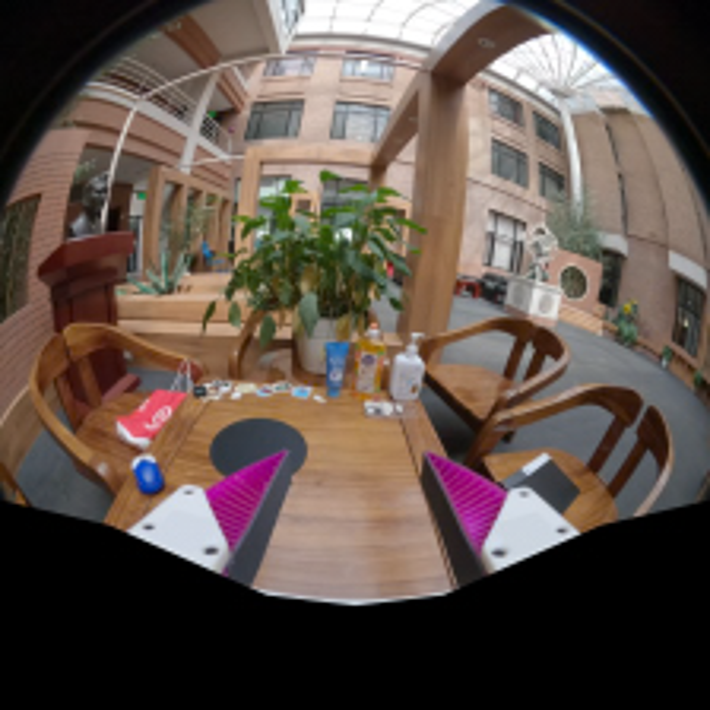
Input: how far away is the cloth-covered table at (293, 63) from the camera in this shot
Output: I don't see the cloth-covered table anywhere in the frame.
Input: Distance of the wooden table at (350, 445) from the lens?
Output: 0.596 metres.
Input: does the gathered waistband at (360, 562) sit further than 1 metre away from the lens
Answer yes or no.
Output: This photo doesn't show any gathered waistband.
